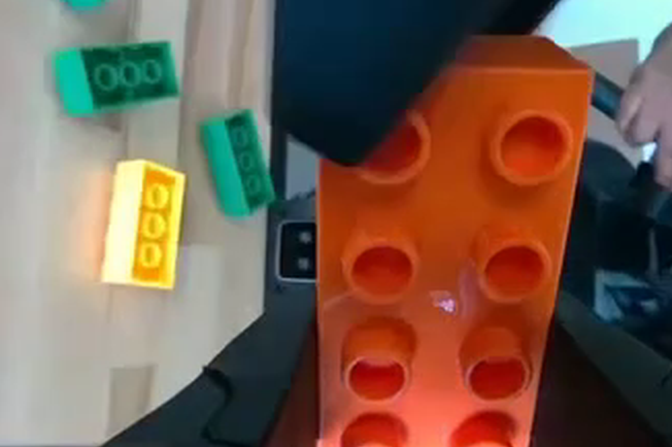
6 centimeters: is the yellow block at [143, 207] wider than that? Nope
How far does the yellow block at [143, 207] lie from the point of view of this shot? 14 inches from the camera.
